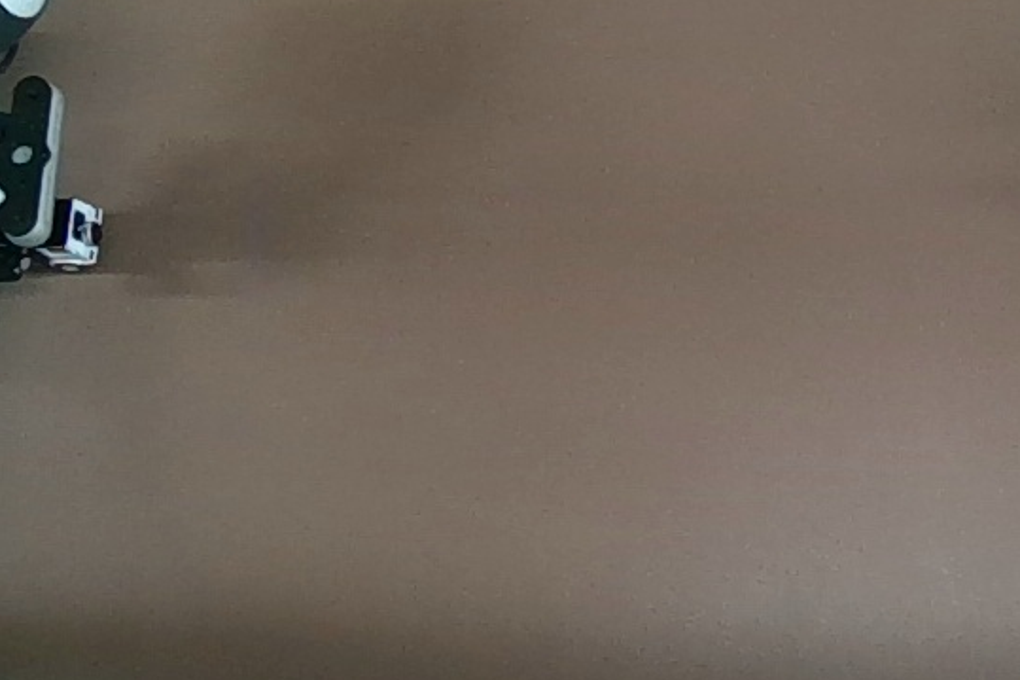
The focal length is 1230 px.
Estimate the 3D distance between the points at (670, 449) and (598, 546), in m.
0.098
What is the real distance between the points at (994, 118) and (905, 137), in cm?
8.5
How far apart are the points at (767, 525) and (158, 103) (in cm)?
66.9
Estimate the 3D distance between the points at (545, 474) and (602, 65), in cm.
37.7
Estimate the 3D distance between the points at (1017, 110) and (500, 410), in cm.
53.8
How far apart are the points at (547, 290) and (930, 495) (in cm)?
36.7
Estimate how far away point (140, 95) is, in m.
1.139
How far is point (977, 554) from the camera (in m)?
1.012
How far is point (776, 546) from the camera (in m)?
1.009
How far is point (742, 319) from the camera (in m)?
1.071
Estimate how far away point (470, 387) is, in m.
1.052
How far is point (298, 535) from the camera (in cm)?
101.4
